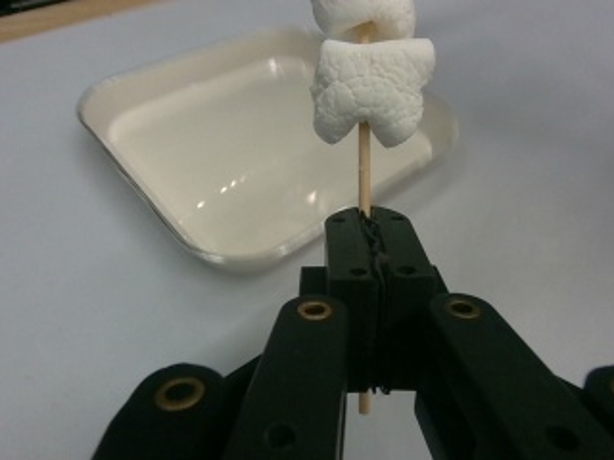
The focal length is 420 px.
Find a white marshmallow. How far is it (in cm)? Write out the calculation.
Location: (373, 75)
Edges: (311, 92), (419, 92)
Apparent size = 419 - 311 = 108 px
True size ≈ 2.9 cm
Depth = focal length · true size / apparent size = 420 · 2.9 / 108 = 11.3 cm
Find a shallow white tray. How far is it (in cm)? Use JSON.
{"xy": [198, 119], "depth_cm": 23.2}
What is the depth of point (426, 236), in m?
0.186
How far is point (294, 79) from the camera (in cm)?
26.3
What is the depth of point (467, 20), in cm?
33.7
